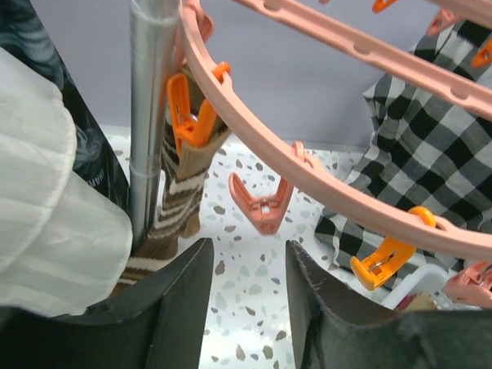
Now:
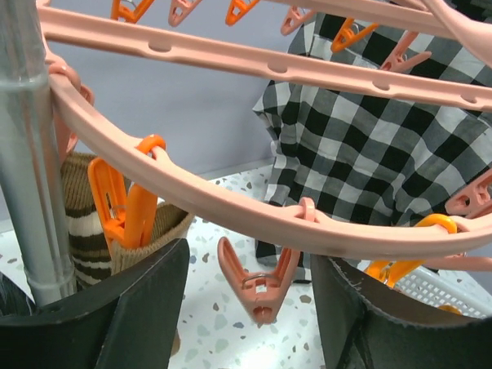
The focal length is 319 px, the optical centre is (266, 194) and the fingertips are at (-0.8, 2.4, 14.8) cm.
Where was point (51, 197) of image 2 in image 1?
[158, 108]
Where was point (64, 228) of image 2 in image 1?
[161, 132]
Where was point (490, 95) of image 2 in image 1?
out of view
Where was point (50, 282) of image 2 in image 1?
[142, 171]
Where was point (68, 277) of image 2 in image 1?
[155, 174]
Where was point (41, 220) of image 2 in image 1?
[147, 123]
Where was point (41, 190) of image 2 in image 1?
[152, 100]
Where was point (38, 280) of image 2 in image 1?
[135, 167]
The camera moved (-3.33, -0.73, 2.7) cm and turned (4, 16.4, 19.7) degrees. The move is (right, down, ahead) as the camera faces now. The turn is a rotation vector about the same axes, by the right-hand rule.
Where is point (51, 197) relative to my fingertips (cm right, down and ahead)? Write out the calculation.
In image 1: (158, 108)
Lens distortion: small
Without the rotation = (158, 108) rotated by (-4, -16.4, -19.7) degrees = (22, 184)
Disparity in x = 22 − 51 = -29 px
Pixels from centre = 22 − 266 = -244 px
Depth = (focal length × move right − pixels from centre × move ahead) ÷ disparity = (319 × (-3.33) − (-244) × 2.7) ÷ (-29) = (-1062.27 − (-658.8)) ÷ (-29) = -403.47 ÷ (-29) = 13.9 cm
Right of the camera = (x − centre x) × depth ÷ focal length = (51 − 266) × 13.9 ÷ 319 = -9.4 cm
Down from the camera = (y − centre y) × depth ÷ focal length = (197 − 194) × 13.9 ÷ 319 = 0.1 cm
From the fingertips = (right, down, depth) − fingertips = (-9.4, 0.1, 13.9) − (-0.8, 2.4, 14.8) = (-8.6, -2.3, -0.9) cm
Between the fingers? no
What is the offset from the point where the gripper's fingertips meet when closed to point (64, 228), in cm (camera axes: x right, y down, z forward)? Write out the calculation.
In image 1: (161, 132)
Lens distortion: small
Without the rotation = (161, 132) rotated by (-4, -16.4, -19.7) degrees = (35, 208)
Disparity in x = 35 − 64 = -29 px
Pixels from centre = 35 − 266 = -231 px
Depth = (focal length × move right − pixels from centre × move ahead) ÷ disparity = (319 × (-3.33) − (-231) × 2.7) ÷ (-29) = (-1062.27 − (-623.7)) ÷ (-29) = -438.57 ÷ (-29) = 15.1 cm
Right of the camera = (x − centre x) × depth ÷ focal length = (64 − 266) × 15.1 ÷ 319 = -9.6 cm
Down from the camera = (y − centre y) × depth ÷ focal length = (228 − 194) × 15.1 ÷ 319 = 1.6 cm
From the fingertips = (right, down, depth) − fingertips = (-9.6, 1.6, 15.1) − (-0.8, 2.4, 14.8) = (-8.8, -0.8, 0.3) cm
Between the fingers? no
